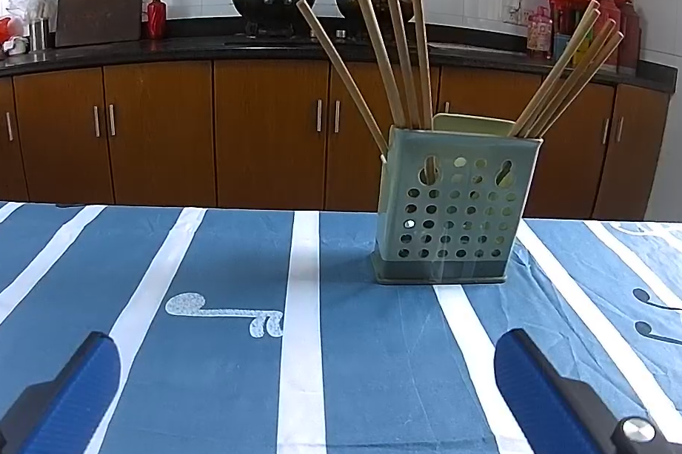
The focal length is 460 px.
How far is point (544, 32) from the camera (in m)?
1.797
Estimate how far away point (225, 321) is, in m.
0.339
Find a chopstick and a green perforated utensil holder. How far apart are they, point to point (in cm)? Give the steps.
Chopstick: pixel (406, 74), depth ≈ 30.8 cm
Green perforated utensil holder: pixel (456, 180), depth ≈ 35.7 cm
Offset in the image plane ≈ 8.8 cm
Depth offset = 35.7 − 30.8 = 4.9 cm
Straight-line distance = √(offset in the image plane² + depth offset²) = √(8.8² + 4.9²) = 10.1 cm
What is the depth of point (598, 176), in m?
1.609
